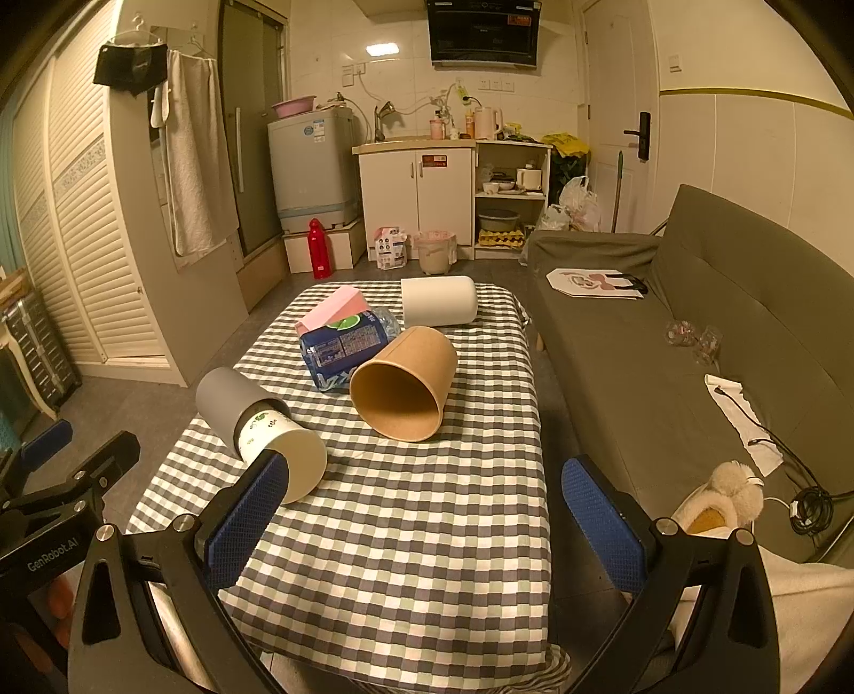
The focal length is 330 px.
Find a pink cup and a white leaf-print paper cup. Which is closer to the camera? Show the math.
Pink cup: at (333, 306), depth ~ 43.0 cm
White leaf-print paper cup: at (305, 460), depth ~ 25.0 cm
Comparison: 25.0 < 43.0
Closer to the camera: white leaf-print paper cup
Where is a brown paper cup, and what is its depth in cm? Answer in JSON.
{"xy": [405, 387], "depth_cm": 35.9}
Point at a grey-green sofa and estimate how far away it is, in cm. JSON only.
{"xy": [697, 316], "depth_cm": 75.4}
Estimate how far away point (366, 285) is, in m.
0.603
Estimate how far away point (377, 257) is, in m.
2.011
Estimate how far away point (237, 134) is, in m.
1.270
